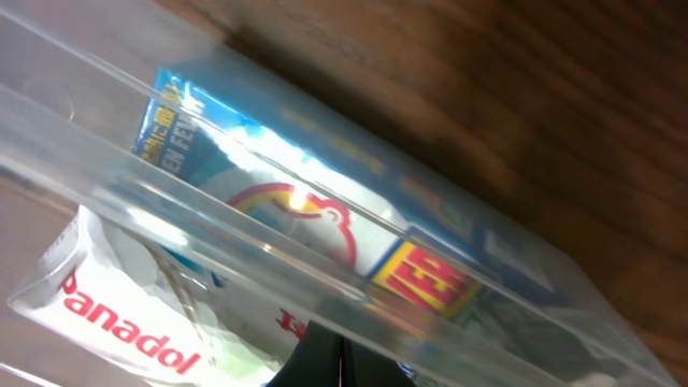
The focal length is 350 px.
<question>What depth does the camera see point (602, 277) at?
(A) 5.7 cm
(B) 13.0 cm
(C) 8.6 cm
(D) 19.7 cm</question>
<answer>(B)</answer>
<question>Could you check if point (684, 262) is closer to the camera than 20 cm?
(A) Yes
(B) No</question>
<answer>(A)</answer>
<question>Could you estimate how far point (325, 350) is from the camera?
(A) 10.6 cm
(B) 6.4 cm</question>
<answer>(B)</answer>
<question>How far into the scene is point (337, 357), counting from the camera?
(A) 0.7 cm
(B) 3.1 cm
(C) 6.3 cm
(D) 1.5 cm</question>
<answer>(C)</answer>
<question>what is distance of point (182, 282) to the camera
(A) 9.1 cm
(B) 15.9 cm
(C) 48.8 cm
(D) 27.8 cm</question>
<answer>(A)</answer>
